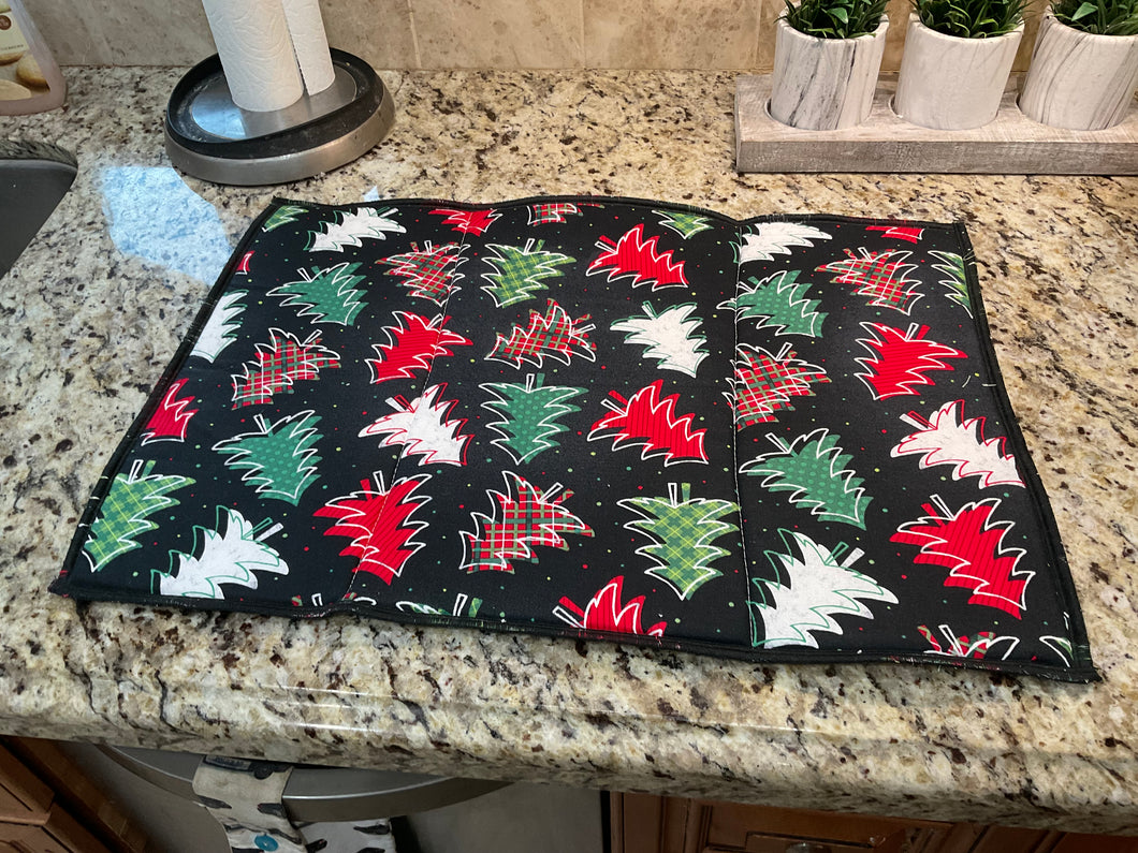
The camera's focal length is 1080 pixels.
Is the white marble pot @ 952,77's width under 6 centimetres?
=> No.
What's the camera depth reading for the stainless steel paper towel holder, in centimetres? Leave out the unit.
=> 91.6
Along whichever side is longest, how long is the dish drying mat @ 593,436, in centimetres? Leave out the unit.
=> 56.7
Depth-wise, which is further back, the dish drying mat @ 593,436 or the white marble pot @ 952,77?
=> white marble pot
